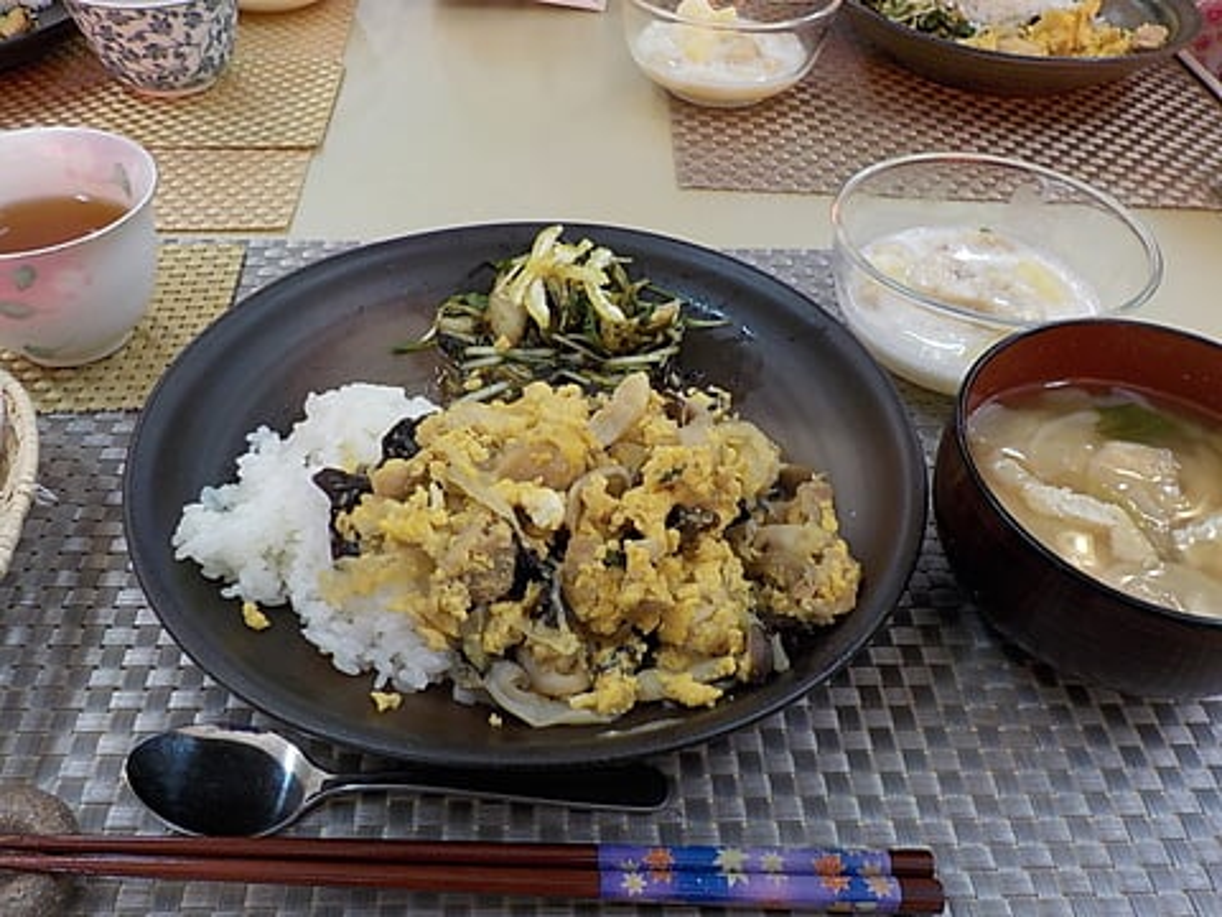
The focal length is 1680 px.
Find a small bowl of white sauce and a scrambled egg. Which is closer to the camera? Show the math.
Small bowl of white sauce: at (978, 258), depth ≈ 64.4 cm
Scrambled egg: at (599, 548), depth ≈ 47.8 cm
Comparison: 47.8 < 64.4
Closer to the camera: scrambled egg
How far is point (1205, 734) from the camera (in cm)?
50.0
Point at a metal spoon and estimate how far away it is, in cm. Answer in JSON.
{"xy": [294, 783], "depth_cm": 46.1}
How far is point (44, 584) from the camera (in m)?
0.525
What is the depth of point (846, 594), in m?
0.488
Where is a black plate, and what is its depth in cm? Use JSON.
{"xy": [362, 340], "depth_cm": 59.1}
